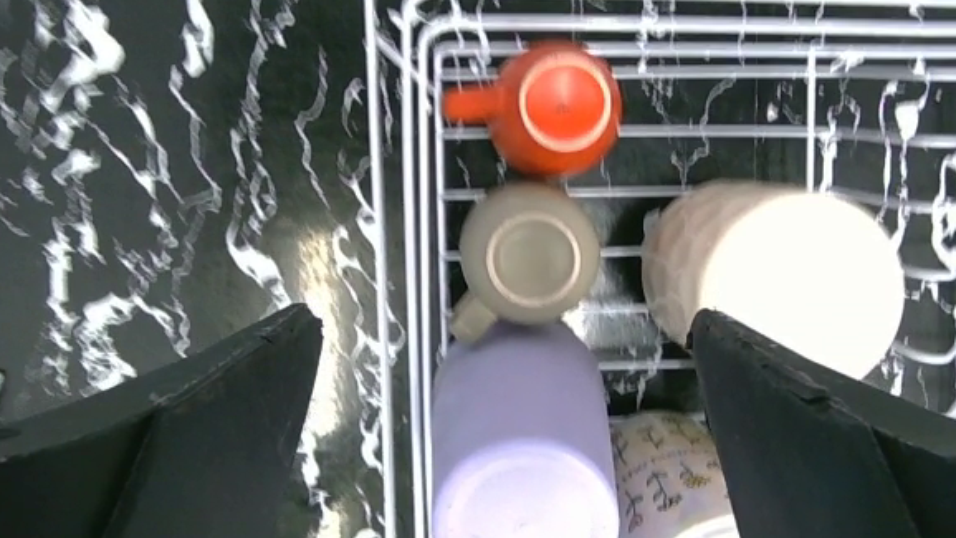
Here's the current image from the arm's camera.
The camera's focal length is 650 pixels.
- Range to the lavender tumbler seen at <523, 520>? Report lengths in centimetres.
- It's 20.3 centimetres away.
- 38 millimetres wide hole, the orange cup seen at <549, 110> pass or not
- no
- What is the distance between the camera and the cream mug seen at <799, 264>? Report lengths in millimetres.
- Approximately 245 millimetres.
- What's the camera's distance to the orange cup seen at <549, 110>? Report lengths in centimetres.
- The camera is 26.6 centimetres from the orange cup seen at <549, 110>.
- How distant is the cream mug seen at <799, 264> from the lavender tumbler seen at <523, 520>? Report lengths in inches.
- Roughly 5.4 inches.
